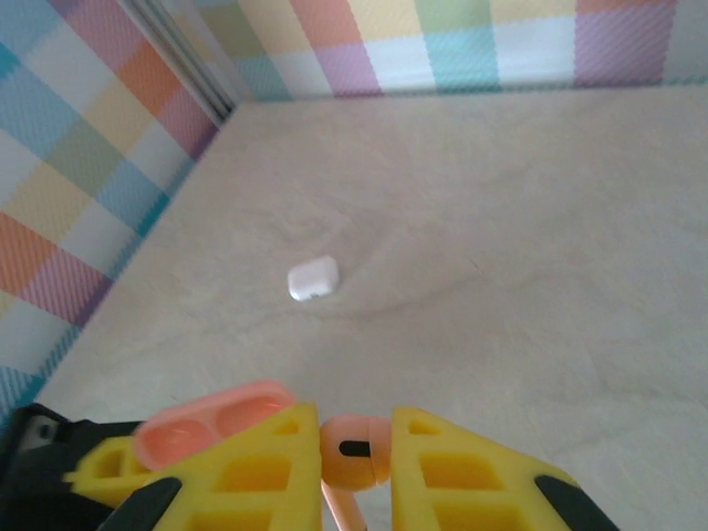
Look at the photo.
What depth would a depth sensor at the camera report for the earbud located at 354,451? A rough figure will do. 3in
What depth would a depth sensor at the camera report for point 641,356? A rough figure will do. 13in
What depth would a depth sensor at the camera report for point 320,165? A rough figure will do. 24in
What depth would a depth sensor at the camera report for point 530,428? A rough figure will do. 13in
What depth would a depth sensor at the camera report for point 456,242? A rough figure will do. 18in
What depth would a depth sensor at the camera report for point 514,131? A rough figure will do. 20in
